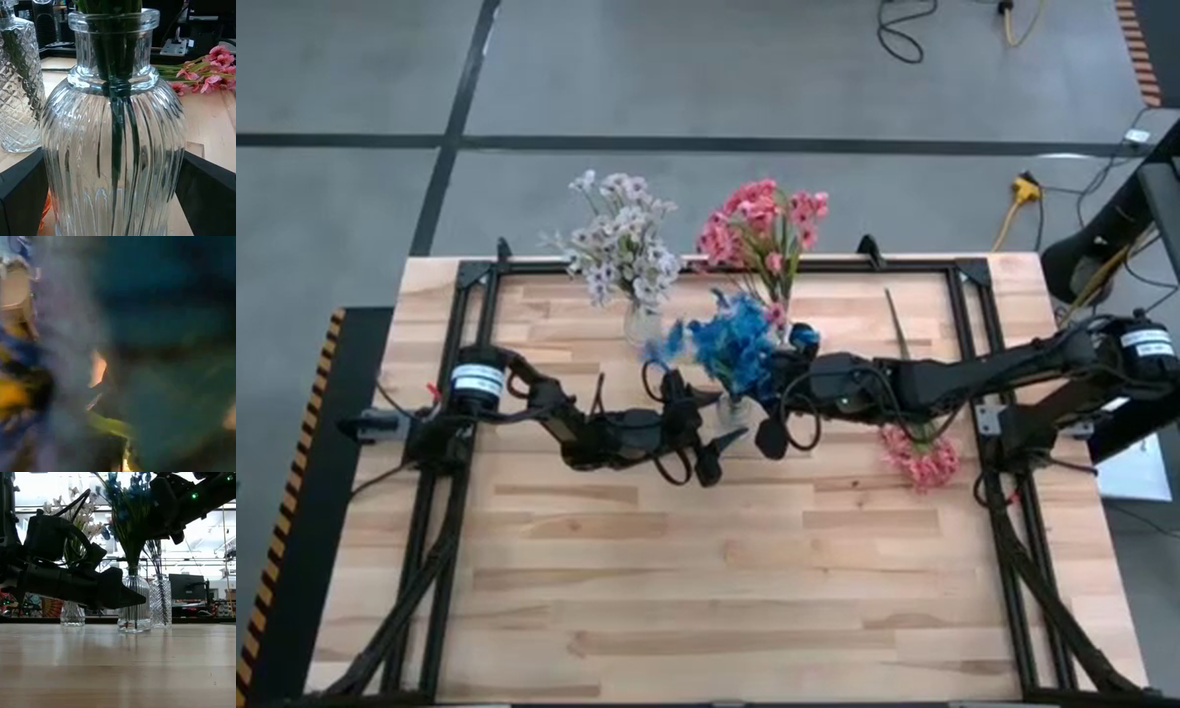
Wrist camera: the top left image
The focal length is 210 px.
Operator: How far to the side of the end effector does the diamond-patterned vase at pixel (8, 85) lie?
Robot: 0.081 meters left
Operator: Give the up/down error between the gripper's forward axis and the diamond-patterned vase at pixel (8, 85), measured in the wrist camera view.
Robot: 0.021 meters up
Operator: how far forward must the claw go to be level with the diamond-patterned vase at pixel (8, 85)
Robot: 0.082 meters
